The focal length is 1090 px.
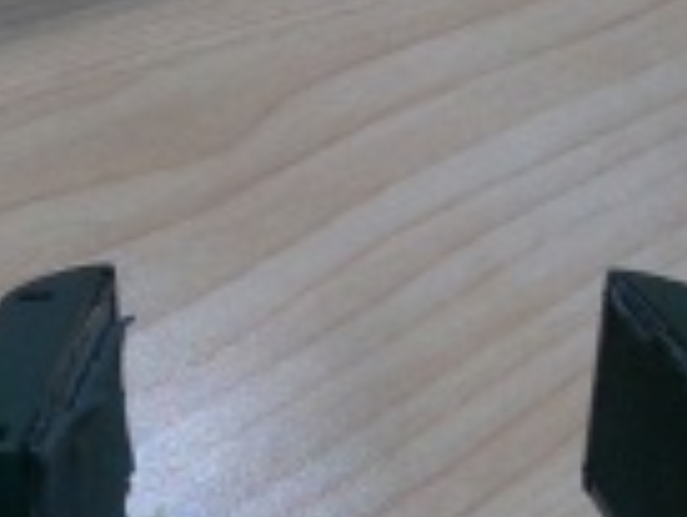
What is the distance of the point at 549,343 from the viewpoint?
16.6 cm

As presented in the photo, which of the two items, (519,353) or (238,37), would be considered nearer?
(519,353)

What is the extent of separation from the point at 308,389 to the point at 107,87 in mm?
59

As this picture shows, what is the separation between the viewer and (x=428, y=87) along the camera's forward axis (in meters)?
0.19

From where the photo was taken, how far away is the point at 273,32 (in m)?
0.19

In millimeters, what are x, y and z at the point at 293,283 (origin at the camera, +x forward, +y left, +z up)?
(160, 7, -4)

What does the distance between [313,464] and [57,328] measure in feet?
0.19

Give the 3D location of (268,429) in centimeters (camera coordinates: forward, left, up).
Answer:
(14.5, 1.0, -2.3)

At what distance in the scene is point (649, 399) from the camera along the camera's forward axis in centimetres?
9.7

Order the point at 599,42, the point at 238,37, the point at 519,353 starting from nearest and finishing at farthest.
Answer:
the point at 519,353
the point at 238,37
the point at 599,42

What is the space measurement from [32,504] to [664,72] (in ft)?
0.55

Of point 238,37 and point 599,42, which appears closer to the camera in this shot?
point 238,37

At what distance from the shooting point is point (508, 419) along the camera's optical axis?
0.16m

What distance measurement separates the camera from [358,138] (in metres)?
0.18

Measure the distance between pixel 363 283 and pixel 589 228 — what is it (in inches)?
1.69

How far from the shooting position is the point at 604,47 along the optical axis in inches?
8.29

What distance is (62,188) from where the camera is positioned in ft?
0.52

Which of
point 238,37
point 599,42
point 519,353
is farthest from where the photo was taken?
point 599,42

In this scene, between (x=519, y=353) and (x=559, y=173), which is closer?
(x=519, y=353)

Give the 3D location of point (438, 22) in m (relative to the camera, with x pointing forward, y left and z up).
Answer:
(0.201, -0.017, 0.042)

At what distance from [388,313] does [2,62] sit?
71 millimetres

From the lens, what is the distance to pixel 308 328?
0.16 metres
